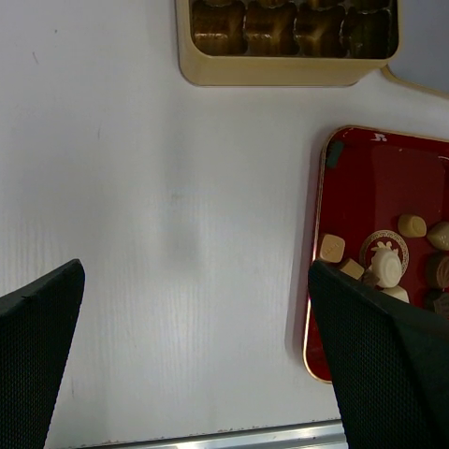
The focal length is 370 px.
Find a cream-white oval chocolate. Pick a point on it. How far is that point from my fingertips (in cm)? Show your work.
Where the fingertips would meet: pixel (195, 271), depth ≈ 14.9 cm
Cream-white oval chocolate: pixel (386, 266), depth ≈ 34.8 cm
Forward = object depth − fingertip depth = 34.8 − 14.9 = 19.9 cm
Right of the fingertips ≈ 17.8 cm
Down from the fingertips ≈ 1.9 cm
Straight-line distance = √(forward² + right² + down²) = √(19.9² + 17.8² + 1.9²) = 26.8 cm
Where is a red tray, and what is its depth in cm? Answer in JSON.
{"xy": [388, 175], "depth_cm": 36.1}
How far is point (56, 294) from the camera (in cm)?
12.2
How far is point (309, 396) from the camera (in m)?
0.352
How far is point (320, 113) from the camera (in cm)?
35.0
